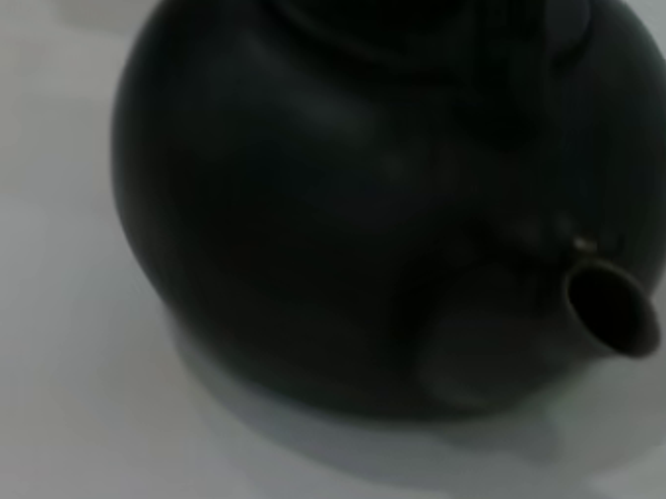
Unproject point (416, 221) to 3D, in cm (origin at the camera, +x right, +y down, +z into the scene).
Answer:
(1.6, -0.5, 22.3)

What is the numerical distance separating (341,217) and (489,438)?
0.255 ft

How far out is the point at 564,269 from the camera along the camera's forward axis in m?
0.191

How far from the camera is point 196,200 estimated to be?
0.243 meters

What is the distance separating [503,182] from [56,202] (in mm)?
150

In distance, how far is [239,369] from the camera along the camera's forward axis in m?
0.281

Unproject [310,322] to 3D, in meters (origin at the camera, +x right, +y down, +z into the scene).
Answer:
(-0.005, 0.015, 0.237)

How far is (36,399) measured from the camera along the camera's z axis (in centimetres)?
27.3

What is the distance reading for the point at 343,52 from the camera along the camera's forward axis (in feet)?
0.767

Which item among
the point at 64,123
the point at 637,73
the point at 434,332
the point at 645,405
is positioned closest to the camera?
the point at 434,332

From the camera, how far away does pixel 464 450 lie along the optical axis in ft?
0.892

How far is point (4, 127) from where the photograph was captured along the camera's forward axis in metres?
0.353

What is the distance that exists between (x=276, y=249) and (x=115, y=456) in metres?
0.064

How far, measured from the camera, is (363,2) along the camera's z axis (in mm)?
241

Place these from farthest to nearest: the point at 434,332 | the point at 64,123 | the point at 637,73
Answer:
the point at 64,123
the point at 637,73
the point at 434,332

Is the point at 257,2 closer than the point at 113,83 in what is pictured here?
Yes

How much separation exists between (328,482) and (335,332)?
44 mm

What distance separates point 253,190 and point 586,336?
0.084m

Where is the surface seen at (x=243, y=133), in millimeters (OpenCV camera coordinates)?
(-18, -23, 237)

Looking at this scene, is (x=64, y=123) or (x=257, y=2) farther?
(x=64, y=123)

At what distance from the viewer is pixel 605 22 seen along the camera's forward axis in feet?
0.839

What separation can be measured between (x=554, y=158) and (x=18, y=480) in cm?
13.0

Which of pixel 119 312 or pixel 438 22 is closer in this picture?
pixel 438 22
